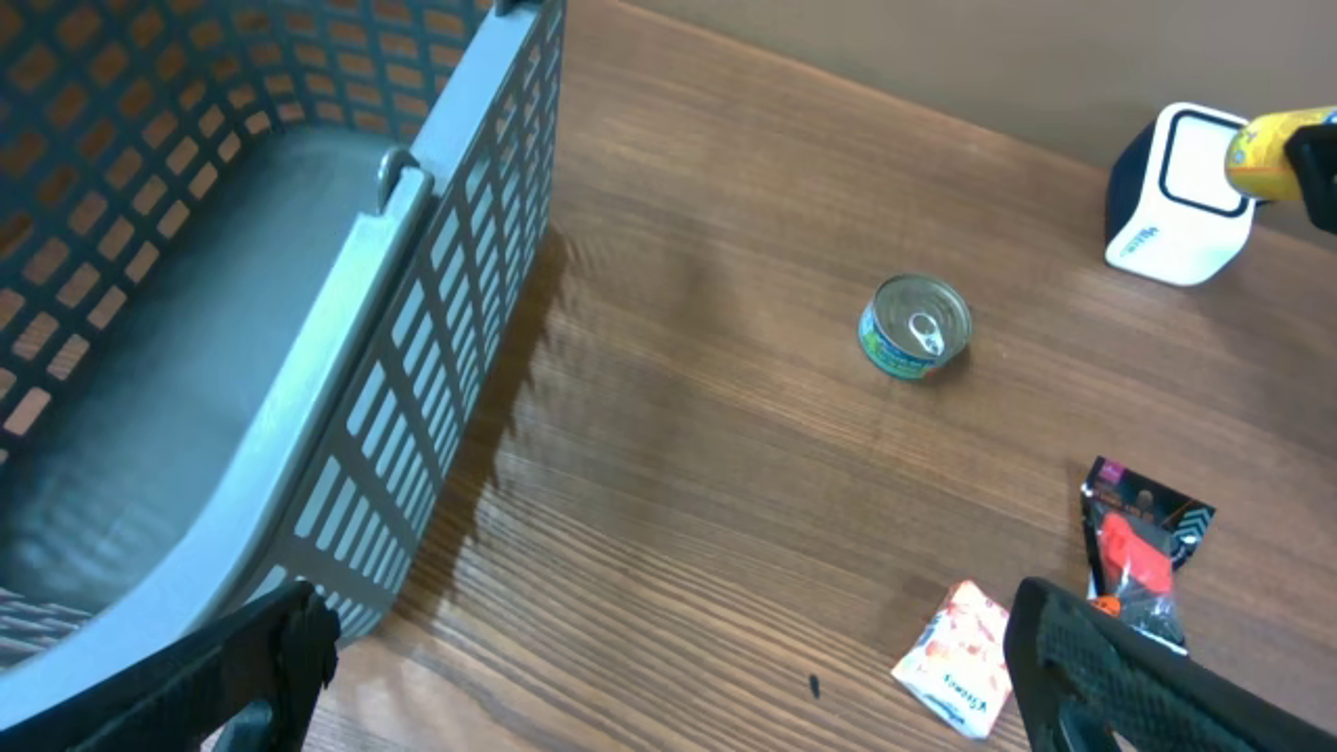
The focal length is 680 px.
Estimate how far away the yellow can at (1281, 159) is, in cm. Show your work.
Physical size ≈ 5.3 cm
Endpoints: (1281, 113), (1281, 199)
Apparent size = 199 - 113 = 86 px
Depth = focal length · physical size / apparent size = 680 · 5.3 / 86 = 41.9 cm
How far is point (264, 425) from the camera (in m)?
0.154
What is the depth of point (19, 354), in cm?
36.8
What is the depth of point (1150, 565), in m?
0.422
